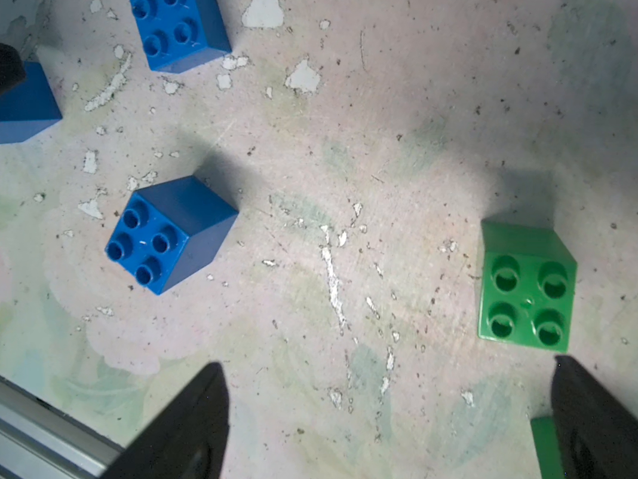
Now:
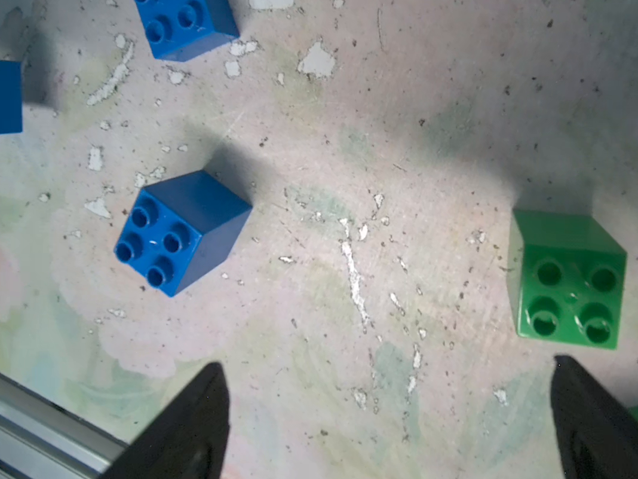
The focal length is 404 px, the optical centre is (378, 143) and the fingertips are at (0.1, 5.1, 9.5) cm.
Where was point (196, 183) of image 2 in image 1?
[186, 188]
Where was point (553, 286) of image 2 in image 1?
[509, 292]
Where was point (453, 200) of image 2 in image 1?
[427, 210]
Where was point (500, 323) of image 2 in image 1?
[469, 328]
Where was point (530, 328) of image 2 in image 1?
[488, 330]
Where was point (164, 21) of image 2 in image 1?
[161, 36]
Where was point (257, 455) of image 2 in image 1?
[235, 452]
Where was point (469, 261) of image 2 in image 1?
[440, 268]
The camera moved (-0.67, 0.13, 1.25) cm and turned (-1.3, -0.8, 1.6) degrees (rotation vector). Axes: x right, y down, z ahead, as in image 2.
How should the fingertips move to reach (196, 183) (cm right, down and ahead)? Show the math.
In image 1: (186, 188)
Lens distortion: small
Without the rotation = (186, 188) rotated by (1.3, 0.8, -1.6) degrees = (195, 184)
Disparity in x = 195 − 196 = -1 px, too small to triangulate
Depth ≈ 18.4 cm
Right of the camera = (x − centre x) × depth ÷ focal length = (196 − 378) × 18.4 ÷ 404 = -8.3 cm
Down from the camera = (y − centre y) × depth ÷ focal length = (183 − 143) × 18.4 ÷ 404 = 1.8 cm
From the fingertips = (right, down, depth) − fingertips = (-8.3, 1.8, 18.4) − (0.1, 5.1, 9.5) = (-8.4, -3.3, 8.9) cm
Between the fingers? no
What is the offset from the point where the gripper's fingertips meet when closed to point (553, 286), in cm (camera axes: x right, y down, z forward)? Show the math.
In image 1: (509, 292)
Lens distortion: small
Without the rotation = (509, 292) rotated by (1.3, 0.8, -1.6) degrees = (518, 279)
Disparity in x = 518 − 553 = -35 px
Pixels from centre = 518 − 378 = 140 px
Depth = (focal length × move right − pixels from centre × move ahead) ÷ disparity = (404 × (-0.67) − 140 × 1.25) ÷ (-35) = (-270.68 − 175) ÷ (-35) = -445.68 ÷ (-35) = 12.7 cm
Right of the camera ≈ 5.5 cm
Down from the camera ≈ 4.2 cm
From the fingertips = (right, down, depth) − fingertips = (5.5, 4.2, 12.7) − (0.1, 5.1, 9.5) = (5.4, -0.9, 3.2) cm
Between the fingers? no
